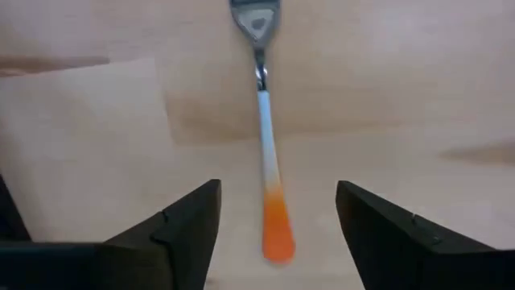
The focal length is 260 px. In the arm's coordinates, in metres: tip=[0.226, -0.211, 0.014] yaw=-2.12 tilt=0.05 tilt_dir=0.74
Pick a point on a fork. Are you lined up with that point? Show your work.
Fork: pixel (265, 138)
Spot straight below the gripper: (281, 161)
Error right in the image ≈ -0.008 m
Error up in the image ≈ 0.014 m
Image right, in the arm's axes = (cos(yaw), sin(yaw)) = (cos(-2.12), sin(-2.12)) = (-0.522, -0.853)
Image up, in the arm's axes = (-sin(yaw), cos(yaw)) = (0.853, -0.522)
Move = error right · image right + error up · image up = -0.008 · (-0.522, -0.853) + 0.014 · (0.853, -0.522) = (0.016, 0.000) m
Target = tip + move = (0.226, -0.211) + (0.016, 0.000) = (0.242, -0.211) m
Length of the move = √(0.016² + 0.000²) = 0.016 m
Lined up (within 0.02 m)? 0.016 < 0.02, so yes
